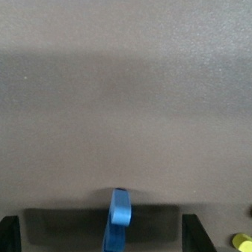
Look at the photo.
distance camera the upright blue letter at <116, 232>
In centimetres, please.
13.6 cm
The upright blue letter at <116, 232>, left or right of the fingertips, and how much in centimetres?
0.9 cm right
